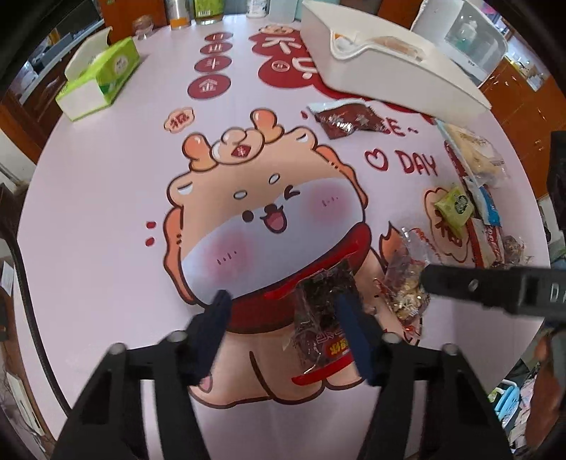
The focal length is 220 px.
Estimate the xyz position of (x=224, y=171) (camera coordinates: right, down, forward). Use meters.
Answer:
(-0.049, -0.058, 0.175)

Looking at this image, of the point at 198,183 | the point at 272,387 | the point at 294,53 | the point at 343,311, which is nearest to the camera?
the point at 343,311

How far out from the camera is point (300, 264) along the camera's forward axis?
0.527 feet

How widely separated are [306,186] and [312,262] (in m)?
0.065

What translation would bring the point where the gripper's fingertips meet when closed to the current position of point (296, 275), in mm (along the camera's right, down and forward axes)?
(12, -9, 28)

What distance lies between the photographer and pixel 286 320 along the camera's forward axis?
0.486 ft

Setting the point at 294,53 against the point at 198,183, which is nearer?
the point at 198,183

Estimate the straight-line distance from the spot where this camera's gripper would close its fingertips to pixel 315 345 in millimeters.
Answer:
43

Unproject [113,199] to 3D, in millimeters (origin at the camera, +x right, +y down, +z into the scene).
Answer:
(-157, -38, 157)

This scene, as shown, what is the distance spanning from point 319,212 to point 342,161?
2.44 inches

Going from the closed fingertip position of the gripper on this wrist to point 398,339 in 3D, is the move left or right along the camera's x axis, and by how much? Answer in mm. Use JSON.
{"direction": "right", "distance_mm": 49}

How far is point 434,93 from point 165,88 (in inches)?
14.54

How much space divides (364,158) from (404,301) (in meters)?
0.141

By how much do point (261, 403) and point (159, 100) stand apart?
33.0 centimetres

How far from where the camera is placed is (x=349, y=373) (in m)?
0.141

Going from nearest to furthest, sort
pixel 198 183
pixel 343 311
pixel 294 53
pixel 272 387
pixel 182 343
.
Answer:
pixel 182 343 → pixel 343 311 → pixel 272 387 → pixel 198 183 → pixel 294 53

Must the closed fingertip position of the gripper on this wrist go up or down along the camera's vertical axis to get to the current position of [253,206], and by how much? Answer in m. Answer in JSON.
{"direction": "up", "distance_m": 0.061}

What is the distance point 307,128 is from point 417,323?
215 millimetres

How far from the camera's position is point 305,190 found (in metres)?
0.179

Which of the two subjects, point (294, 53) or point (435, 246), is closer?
point (435, 246)

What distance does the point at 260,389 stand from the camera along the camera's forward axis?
0.430ft

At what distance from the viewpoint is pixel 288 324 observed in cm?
14.7

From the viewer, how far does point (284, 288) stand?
0.154m

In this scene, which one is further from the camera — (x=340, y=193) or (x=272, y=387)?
(x=340, y=193)

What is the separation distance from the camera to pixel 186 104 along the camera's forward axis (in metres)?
0.196

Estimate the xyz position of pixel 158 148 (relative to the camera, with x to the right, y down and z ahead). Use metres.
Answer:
(-0.121, -0.090, 0.176)

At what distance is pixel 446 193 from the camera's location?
204 millimetres
